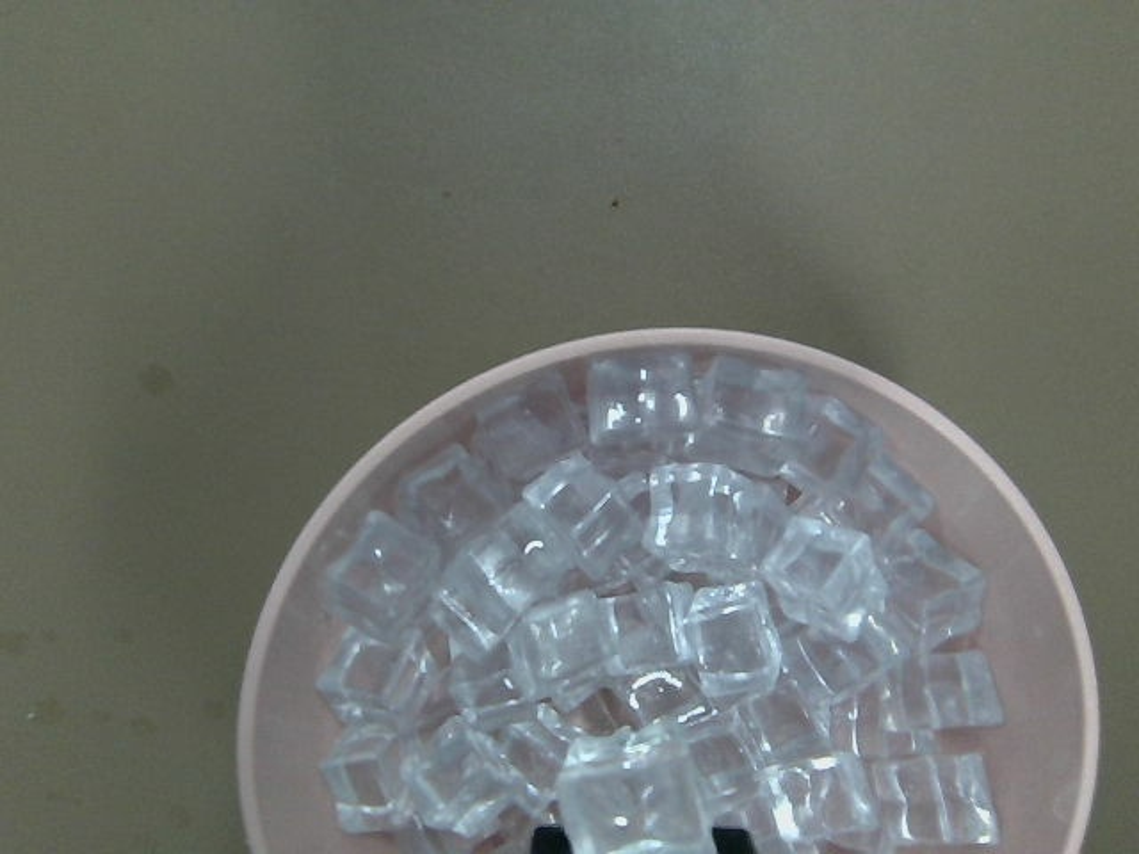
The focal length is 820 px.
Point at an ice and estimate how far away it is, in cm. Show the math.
Position in the image: (627, 787)
Edge pixels: (561, 810), (698, 786)
Span in pixels = √((698 - 561)² + (810 - 786)²) = 139 px
Actual span ≈ 2.5 cm
Depth = focal length × actual span / span in pixels = 820 × 2.5 / 139 = 14.7 cm
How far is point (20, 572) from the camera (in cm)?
28.0
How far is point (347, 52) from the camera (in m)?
0.262
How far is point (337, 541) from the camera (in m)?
0.193
